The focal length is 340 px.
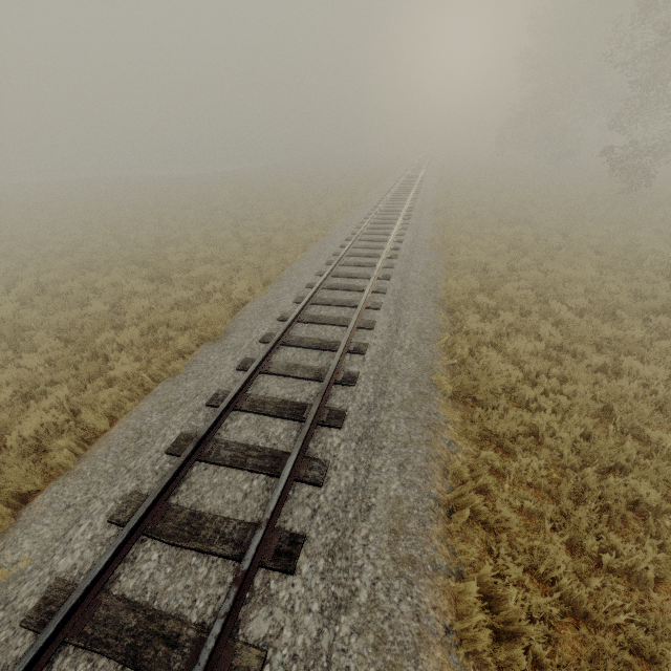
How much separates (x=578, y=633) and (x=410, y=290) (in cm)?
817

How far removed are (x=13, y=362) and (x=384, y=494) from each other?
31.4ft

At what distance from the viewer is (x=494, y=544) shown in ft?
14.1

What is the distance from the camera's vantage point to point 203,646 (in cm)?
300

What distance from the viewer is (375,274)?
10.7 metres

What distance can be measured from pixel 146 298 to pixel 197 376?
16.3 ft

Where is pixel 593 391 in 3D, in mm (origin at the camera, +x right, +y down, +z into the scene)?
(5106, 1108, 6629)

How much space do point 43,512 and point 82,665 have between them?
2301 mm

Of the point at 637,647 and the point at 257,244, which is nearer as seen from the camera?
the point at 637,647

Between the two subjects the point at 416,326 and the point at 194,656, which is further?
the point at 416,326

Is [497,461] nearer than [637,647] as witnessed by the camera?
No

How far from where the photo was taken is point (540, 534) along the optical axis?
4.56 metres

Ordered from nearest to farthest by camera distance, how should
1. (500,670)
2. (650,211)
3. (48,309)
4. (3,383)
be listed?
(500,670), (3,383), (48,309), (650,211)

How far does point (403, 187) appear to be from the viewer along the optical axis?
28.0 meters

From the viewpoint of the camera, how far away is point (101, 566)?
11.8 feet

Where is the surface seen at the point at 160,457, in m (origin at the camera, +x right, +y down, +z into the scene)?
(-2.65, 1.85, 5.09)

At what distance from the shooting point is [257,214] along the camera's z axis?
21.8m

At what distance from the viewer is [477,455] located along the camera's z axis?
5637 millimetres

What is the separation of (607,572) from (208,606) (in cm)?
463

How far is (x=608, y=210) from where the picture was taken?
18.9 meters

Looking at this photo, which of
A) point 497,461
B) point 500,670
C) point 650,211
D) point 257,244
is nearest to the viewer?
point 500,670
